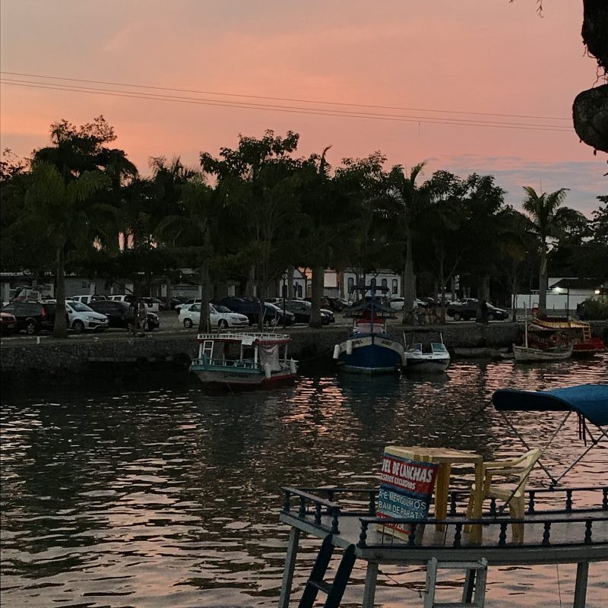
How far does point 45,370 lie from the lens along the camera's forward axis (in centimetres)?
5222

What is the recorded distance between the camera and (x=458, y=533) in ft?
35.6

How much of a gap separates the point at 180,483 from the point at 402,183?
52339 millimetres

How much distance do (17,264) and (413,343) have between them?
28490 millimetres

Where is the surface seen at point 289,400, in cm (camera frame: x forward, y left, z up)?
(4847, 67, -437)

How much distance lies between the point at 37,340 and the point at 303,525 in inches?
1776

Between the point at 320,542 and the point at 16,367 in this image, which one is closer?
the point at 320,542

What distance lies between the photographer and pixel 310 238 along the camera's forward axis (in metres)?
69.9

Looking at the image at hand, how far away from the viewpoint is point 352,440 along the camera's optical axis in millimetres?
36688

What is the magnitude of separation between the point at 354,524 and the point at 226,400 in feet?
120

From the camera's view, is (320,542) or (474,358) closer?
(320,542)

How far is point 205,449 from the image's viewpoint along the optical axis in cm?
3438

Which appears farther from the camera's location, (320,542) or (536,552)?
(320,542)

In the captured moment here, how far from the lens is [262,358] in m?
53.8

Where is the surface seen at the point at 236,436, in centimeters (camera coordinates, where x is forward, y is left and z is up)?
(3734, 234, -461)

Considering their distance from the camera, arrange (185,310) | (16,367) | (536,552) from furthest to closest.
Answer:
(185,310) → (16,367) → (536,552)

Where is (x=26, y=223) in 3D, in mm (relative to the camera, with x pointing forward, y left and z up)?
(56500, 14570, 4217)

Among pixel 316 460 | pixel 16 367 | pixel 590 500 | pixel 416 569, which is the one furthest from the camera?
pixel 16 367

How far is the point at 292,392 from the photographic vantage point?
171ft

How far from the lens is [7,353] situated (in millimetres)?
51438

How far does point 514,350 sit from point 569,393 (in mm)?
59430

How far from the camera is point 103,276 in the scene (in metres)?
69.8

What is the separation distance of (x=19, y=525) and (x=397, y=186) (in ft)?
191
